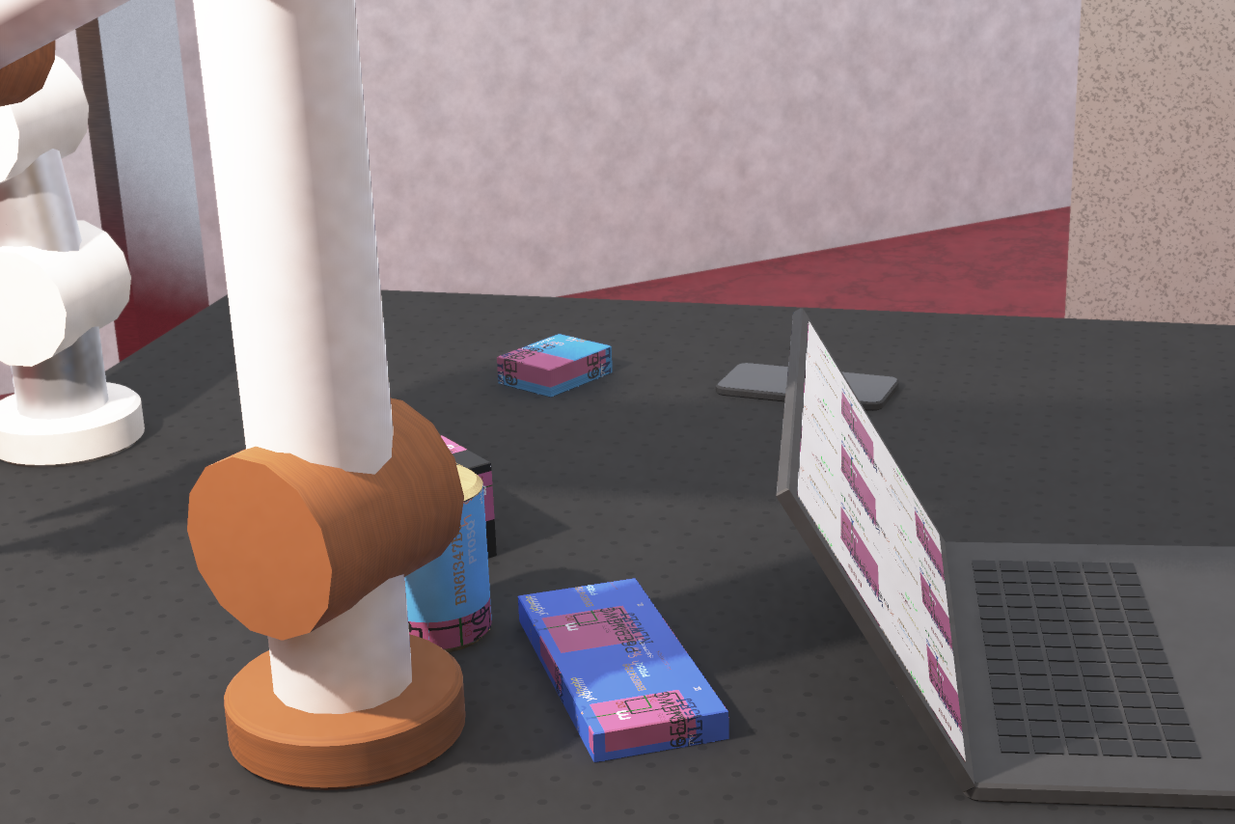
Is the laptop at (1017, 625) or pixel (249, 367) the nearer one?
It looks like pixel (249, 367) is nearer.

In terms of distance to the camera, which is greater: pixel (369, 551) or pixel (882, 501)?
Pixel (882, 501) lies farther out.

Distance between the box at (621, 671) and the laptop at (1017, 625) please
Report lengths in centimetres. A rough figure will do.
The distance is about 27 cm.

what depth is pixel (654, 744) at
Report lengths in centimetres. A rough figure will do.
I'd say 109 cm.

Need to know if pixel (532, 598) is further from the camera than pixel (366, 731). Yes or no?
Yes

